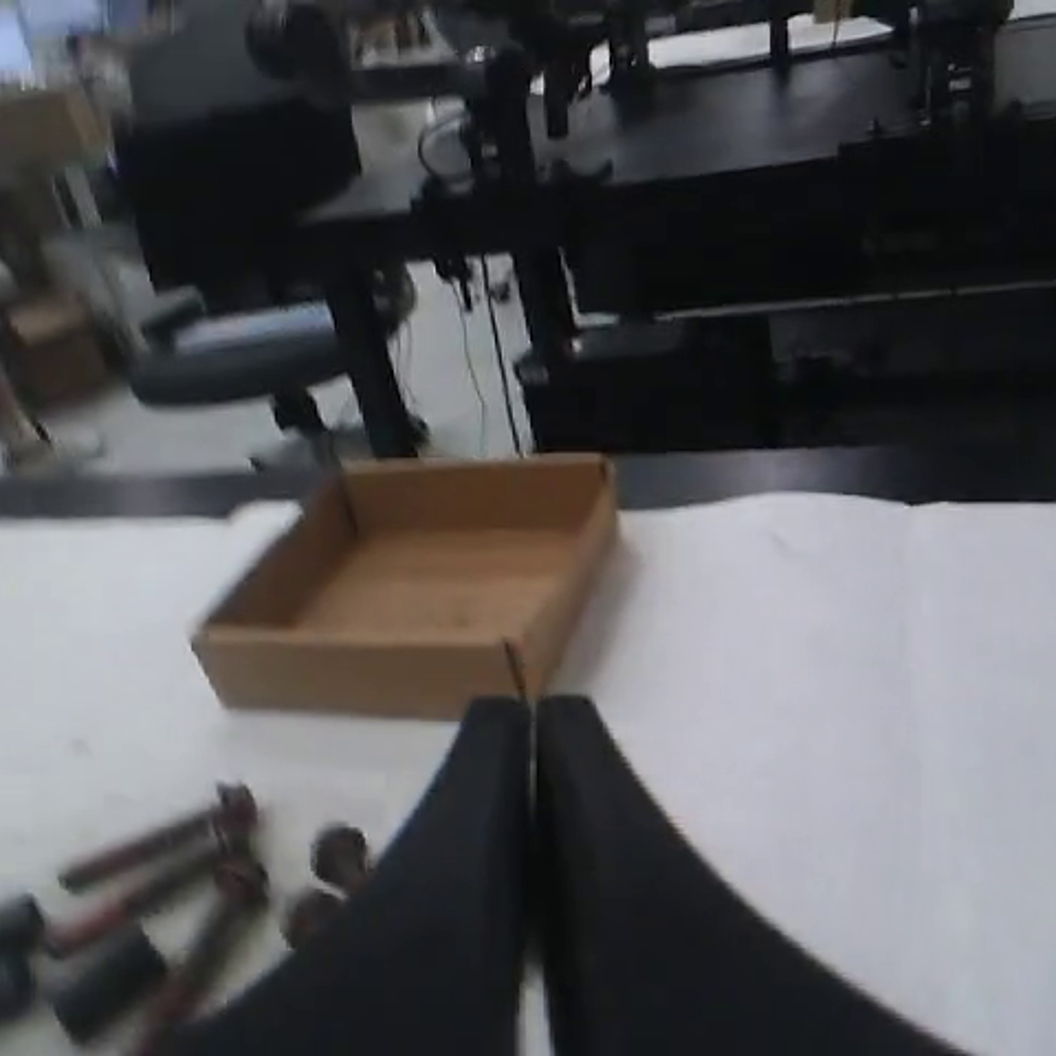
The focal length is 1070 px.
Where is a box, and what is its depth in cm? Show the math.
Pixel: (425, 588)
Opposite edges: (228, 595), (588, 584)
Size in pixels = sqrt((588 - 228)^2 + (595 - 584)^2) = 360 px
Actual size: about 13.8 cm
Distance from the camera = focal length * actual size / size in pixels = 1070 * 13.8 / 360 = 41.0 cm
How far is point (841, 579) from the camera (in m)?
0.414
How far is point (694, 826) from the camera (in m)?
0.321
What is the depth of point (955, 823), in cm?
31.6
